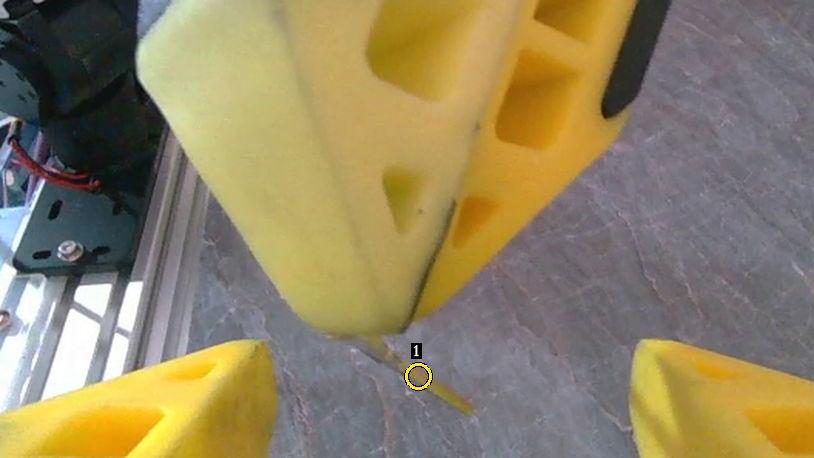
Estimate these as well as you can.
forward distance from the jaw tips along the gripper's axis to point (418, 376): 17.3 cm.
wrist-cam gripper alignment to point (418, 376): 1.9 cm to the left, 18.8 cm down.
